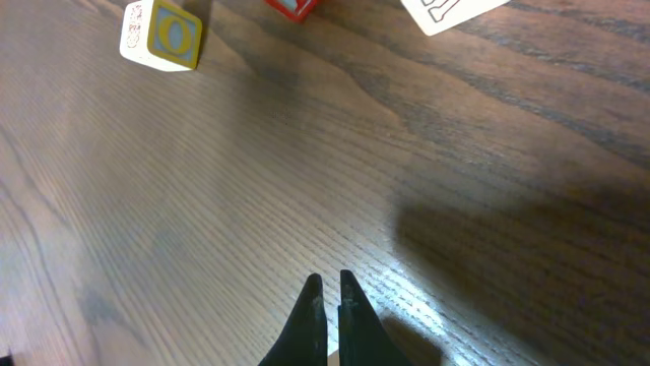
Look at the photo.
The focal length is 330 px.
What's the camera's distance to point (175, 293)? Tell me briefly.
It's 19.3 cm away.

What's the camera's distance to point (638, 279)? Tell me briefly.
It's 8.2 cm away.

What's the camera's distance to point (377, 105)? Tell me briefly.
It's 12.6 cm away.

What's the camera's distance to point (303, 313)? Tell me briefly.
It's 7.1 cm away.

